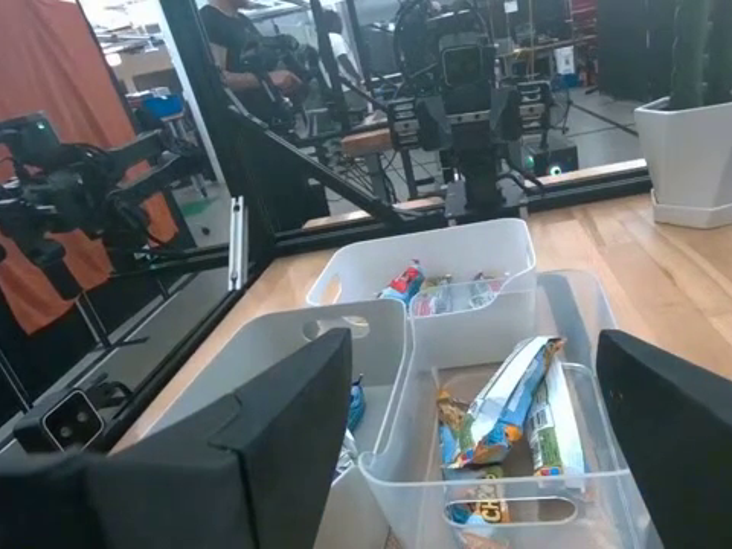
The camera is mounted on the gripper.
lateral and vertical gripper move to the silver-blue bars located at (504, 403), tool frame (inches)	1.2 to the right, 5.2 down
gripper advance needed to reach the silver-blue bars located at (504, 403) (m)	0.170
